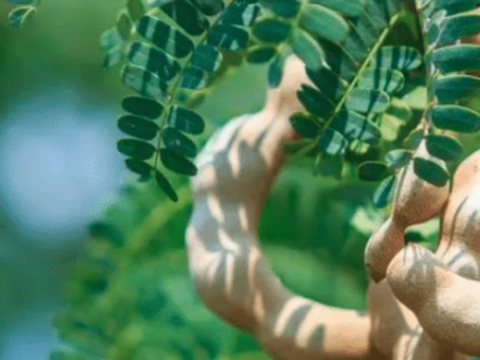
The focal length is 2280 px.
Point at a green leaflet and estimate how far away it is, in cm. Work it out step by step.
Position in the image: (165, 37)
Opposite edges: (139, 21), (191, 51)
Apparent size = √((191 - 139)² + (51 - 21)²) = 60 px
True size ≈ 1.8 cm
Distance from the camera = focal length × true size / apparent size = 2280 × 1.8 / 60 = 68.4 cm
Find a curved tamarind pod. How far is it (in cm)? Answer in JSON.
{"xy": [243, 256], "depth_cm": 73.1}
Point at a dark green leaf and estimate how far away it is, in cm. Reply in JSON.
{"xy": [463, 58], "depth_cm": 66.7}
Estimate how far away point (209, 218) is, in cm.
73.9
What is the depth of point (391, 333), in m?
0.705
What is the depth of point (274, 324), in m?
0.731
